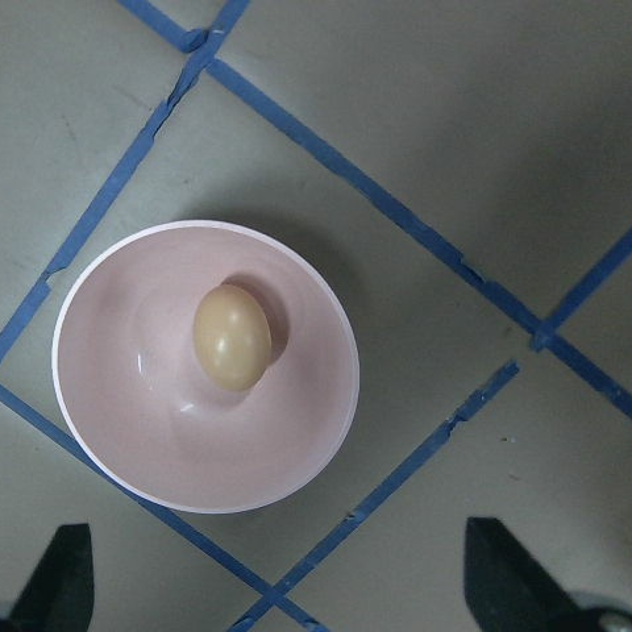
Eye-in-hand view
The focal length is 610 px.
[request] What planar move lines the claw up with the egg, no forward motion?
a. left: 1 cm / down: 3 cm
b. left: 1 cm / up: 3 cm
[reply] b
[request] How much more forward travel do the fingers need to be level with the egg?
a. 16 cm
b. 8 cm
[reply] a
